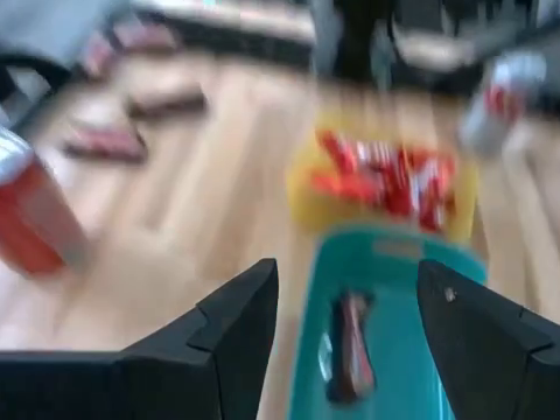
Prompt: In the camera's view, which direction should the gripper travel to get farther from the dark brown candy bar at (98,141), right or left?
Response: Right.

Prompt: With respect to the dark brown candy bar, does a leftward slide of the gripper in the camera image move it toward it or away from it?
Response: Toward it.

